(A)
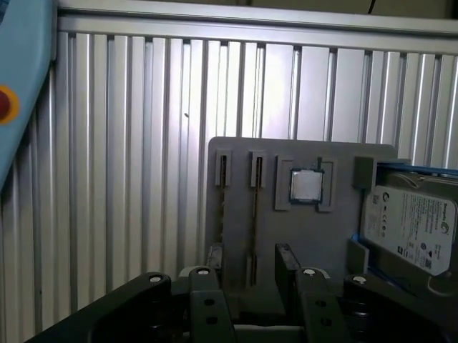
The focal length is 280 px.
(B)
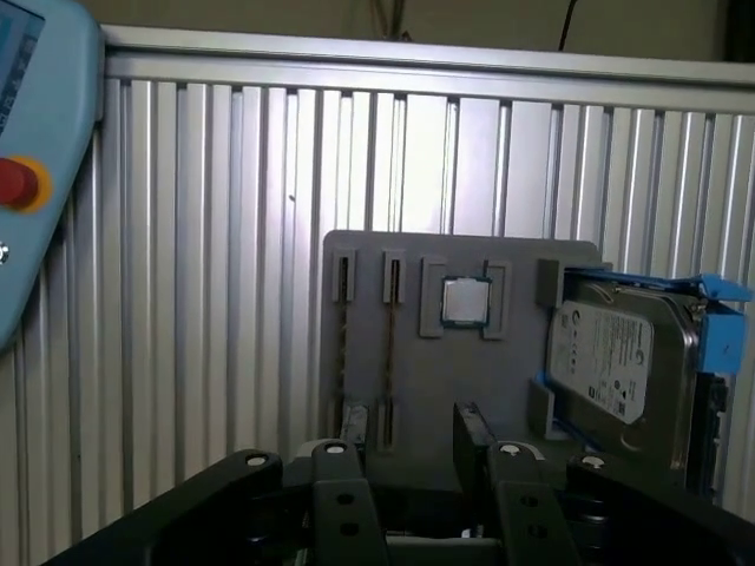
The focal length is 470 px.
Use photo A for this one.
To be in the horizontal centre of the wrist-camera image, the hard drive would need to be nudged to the left.
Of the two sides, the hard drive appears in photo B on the right.
